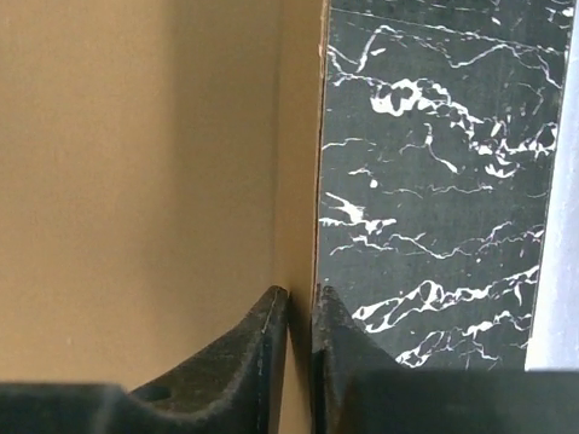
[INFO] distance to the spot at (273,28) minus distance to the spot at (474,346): -28.7 cm
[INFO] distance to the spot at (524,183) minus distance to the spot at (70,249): 22.4 cm
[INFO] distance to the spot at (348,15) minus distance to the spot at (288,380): 20.8 cm
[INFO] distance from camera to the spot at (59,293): 22.7 cm
